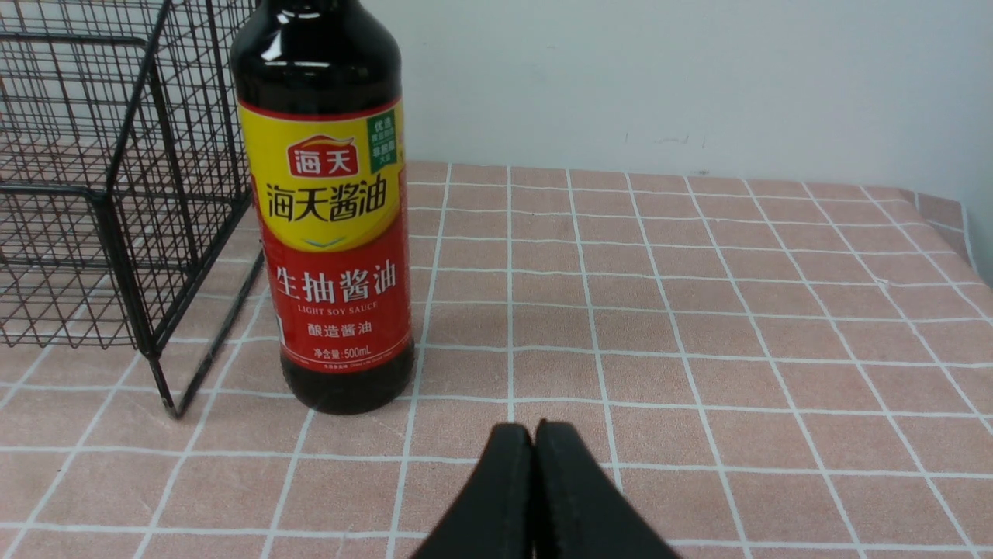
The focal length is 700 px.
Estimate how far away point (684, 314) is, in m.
0.421
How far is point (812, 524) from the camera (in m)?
0.299
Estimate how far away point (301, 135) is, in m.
0.231
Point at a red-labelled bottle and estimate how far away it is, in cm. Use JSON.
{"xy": [315, 53], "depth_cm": 22.0}
